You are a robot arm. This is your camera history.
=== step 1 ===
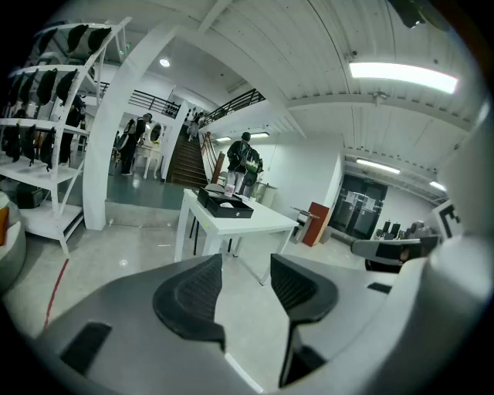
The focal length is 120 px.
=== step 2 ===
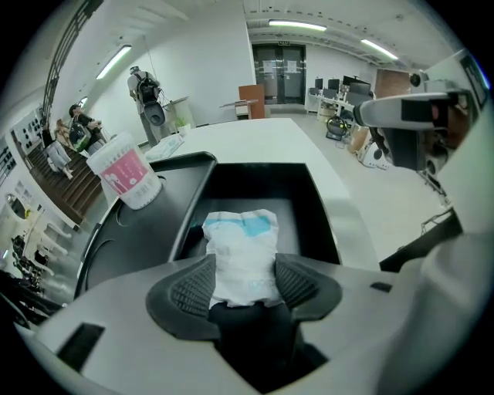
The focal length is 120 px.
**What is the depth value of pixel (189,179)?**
roughly 0.13 metres

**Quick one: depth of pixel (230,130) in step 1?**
roughly 4.57 metres

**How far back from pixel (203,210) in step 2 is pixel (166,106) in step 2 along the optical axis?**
roughly 1.61 metres

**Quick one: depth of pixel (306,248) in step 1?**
roughly 2.41 metres

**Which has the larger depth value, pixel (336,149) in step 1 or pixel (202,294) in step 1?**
pixel (336,149) in step 1

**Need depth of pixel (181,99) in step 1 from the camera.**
roughly 4.17 metres

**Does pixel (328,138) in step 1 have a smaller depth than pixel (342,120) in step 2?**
no

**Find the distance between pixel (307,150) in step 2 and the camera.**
roughly 0.28 metres

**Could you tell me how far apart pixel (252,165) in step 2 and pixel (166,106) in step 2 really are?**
roughly 2.96 metres

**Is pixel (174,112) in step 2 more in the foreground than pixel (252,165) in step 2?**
no

